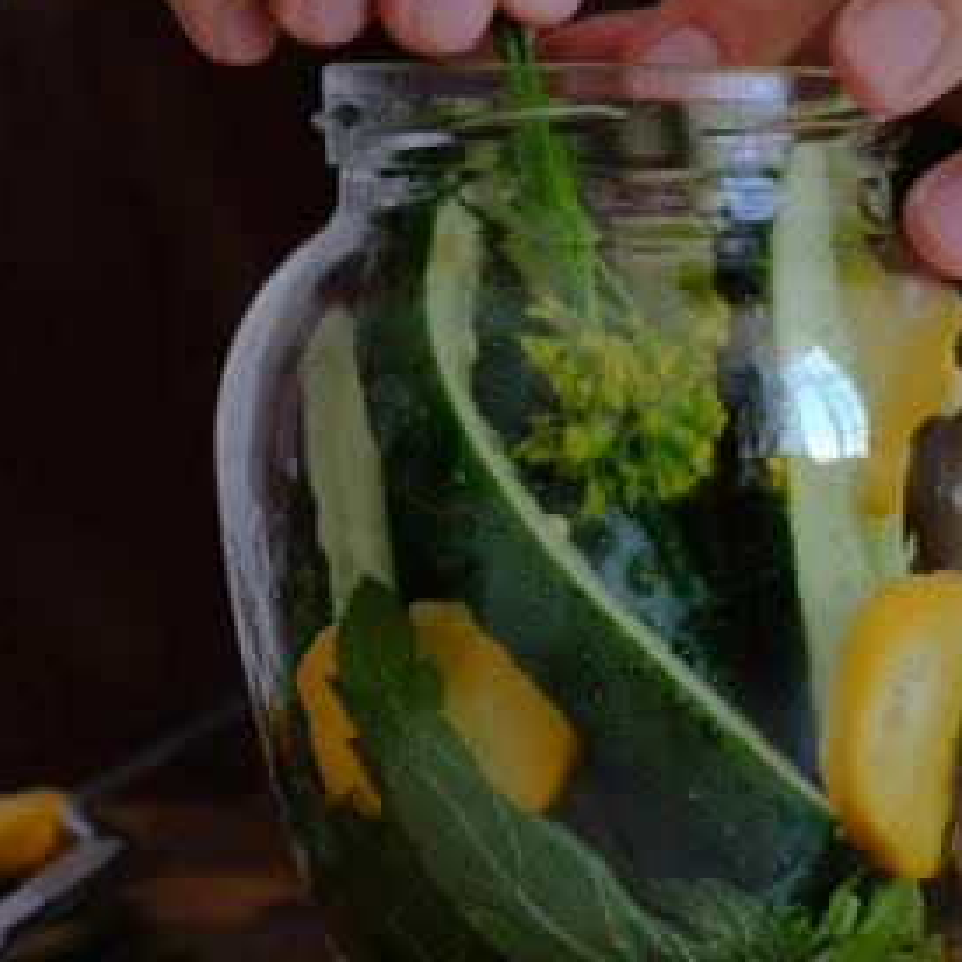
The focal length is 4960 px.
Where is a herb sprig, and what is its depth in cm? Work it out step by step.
Position in the image: (603, 334)
Edges: (498, 19), (659, 501)
Size in pixels = √((659 − 498)² + (501 − 19)²) = 508 px
Physical size ≈ 7.1 cm
Depth = focal length × physical size ÷ size in pixels = 4960 × 7.1 ÷ 508 = 69.3 cm
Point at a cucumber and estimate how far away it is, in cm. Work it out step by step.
Position in the image: (561, 596)
Edges: (379, 309), (771, 897)
Size in pixels = √((771 − 379)² + (897 − 309)²) = 707 px
Physical size ≈ 9.7 cm
Depth = focal length × physical size ÷ size in pixels = 4960 × 9.7 ÷ 707 = 68.1 cm
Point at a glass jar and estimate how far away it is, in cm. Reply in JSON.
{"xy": [624, 564], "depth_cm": 68.1}
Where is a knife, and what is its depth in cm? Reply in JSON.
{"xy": [54, 893], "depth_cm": 79.3}
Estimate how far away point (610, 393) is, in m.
0.69
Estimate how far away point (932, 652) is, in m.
0.70
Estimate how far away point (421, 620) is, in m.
0.69
